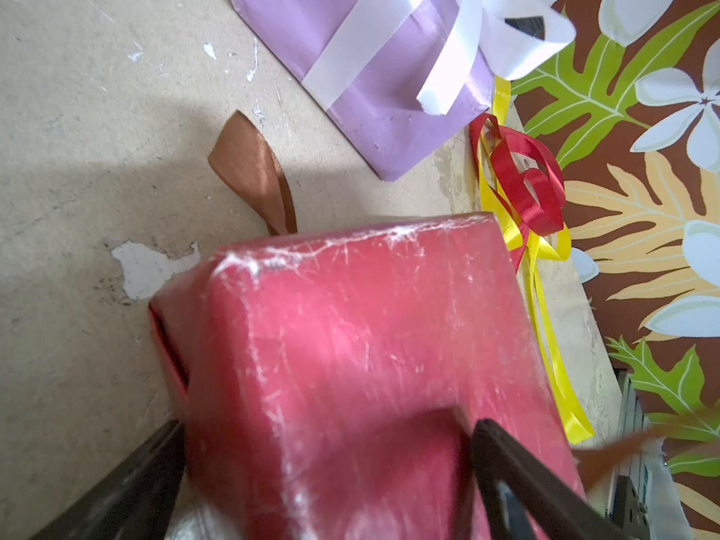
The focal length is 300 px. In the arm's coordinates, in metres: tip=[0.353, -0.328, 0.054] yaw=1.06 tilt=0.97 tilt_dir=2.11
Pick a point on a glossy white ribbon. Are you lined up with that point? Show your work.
Glossy white ribbon: pixel (513, 51)
Going straight down, the gripper lands at: (332, 438)
Error right in the picture ≈ 0.076 m
Error up in the picture ≈ 0.162 m
Picture right, in the arm's axes = (cos(yaw), sin(yaw)) = (cos(1.06), sin(1.06)) = (0.489, 0.872)
Picture up, in the arm's axes = (-sin(yaw), cos(yaw)) = (-0.872, 0.489)
Move = error right × picture right + error up × picture up = 0.076 × (0.489, 0.872) + 0.162 × (-0.872, 0.489) = (-0.104, 0.145) m
Goal = tip + move = (0.353, -0.328) + (-0.104, 0.145) = (0.249, -0.183) m
Distance to move = √((-0.104)² + 0.145²) = 0.178 m
Lined up (within 0.02 m)? 0.178 ≥ 0.02, so no
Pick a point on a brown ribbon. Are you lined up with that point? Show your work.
Brown ribbon: pixel (243, 160)
Going straight down, the gripper lands at: (332, 438)
Error right in the picture ≈ -0.026 m
Error up in the picture ≈ 0.109 m
Picture right, in the arm's axes = (cos(yaw), sin(yaw)) = (cos(1.06), sin(1.06)) = (0.489, 0.872)
Picture up, in the arm's axes = (-sin(yaw), cos(yaw)) = (-0.872, 0.489)
Move = error right × picture right + error up × picture up = -0.026 × (0.489, 0.872) + 0.109 × (-0.872, 0.489) = (-0.108, 0.031) m
Goal = tip + move = (0.353, -0.328) + (-0.108, 0.031) = (0.245, -0.297) m
Distance to move = √((-0.108)² + 0.031²) = 0.112 m
Lined up (within 0.02 m)? 0.112 ≥ 0.02, so no
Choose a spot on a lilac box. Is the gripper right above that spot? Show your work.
Lilac box: pixel (378, 115)
Going straight down, the gripper lands at: (332, 438)
Error right in the picture ≈ 0.042 m
Error up in the picture ≈ 0.153 m
Picture right, in the arm's axes = (cos(yaw), sin(yaw)) = (cos(1.06), sin(1.06)) = (0.489, 0.872)
Picture up, in the arm's axes = (-sin(yaw), cos(yaw)) = (-0.872, 0.489)
Move = error right × picture right + error up × picture up = 0.042 × (0.489, 0.872) + 0.153 × (-0.872, 0.489) = (-0.113, 0.111) m
Goal = tip + move = (0.353, -0.328) + (-0.113, 0.111) = (0.240, -0.217) m
Distance to move = √((-0.113)² + 0.111²) = 0.158 m
Lined up (within 0.02 m)? 0.158 ≥ 0.02, so no
